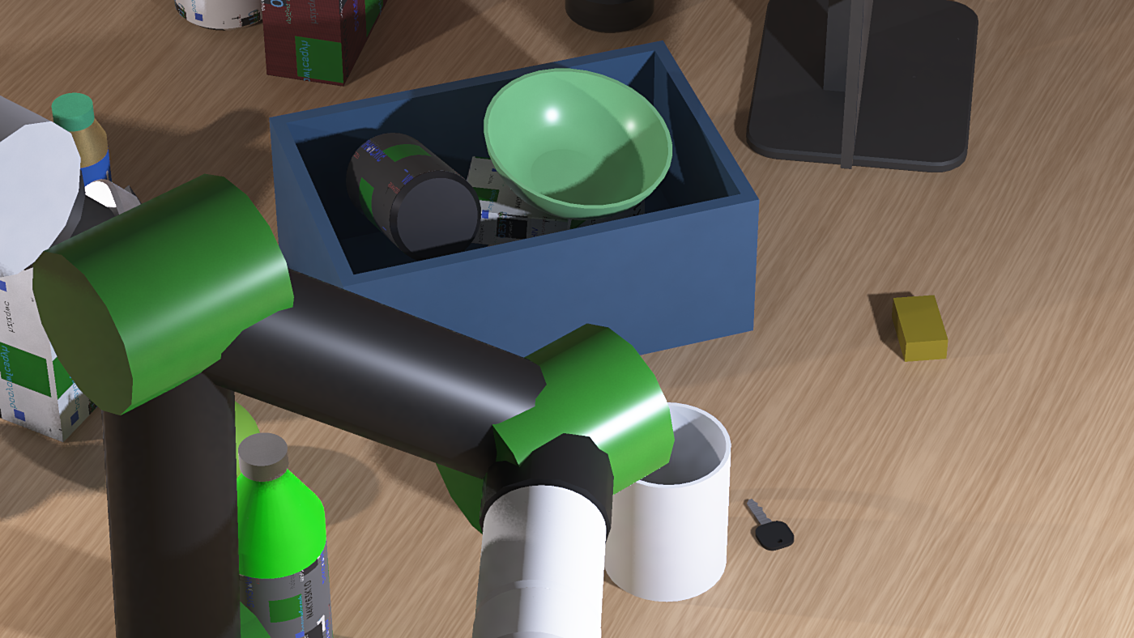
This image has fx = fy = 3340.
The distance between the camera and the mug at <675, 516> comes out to 2.1 meters.
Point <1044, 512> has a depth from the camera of 2.3 meters.
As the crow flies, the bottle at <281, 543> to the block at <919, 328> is 0.6 meters.
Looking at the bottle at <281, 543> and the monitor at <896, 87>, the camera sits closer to the bottle.
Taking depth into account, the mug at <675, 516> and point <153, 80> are 0.7 meters apart.
